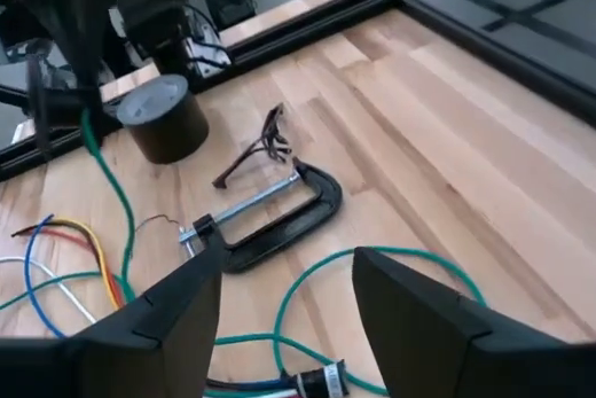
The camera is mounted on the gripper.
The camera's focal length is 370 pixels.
### I'd like the distance from the camera to the black round spool.
[A] 23.7 centimeters [B] 46.2 centimeters
B

### Sideways, where's the black round spool compared to the fingertips?
[A] left by 12.7 centimeters [B] right by 12.7 centimeters
A

### the depth at the black C-clamp?
[A] 63.6 centimeters [B] 37.0 centimeters
B

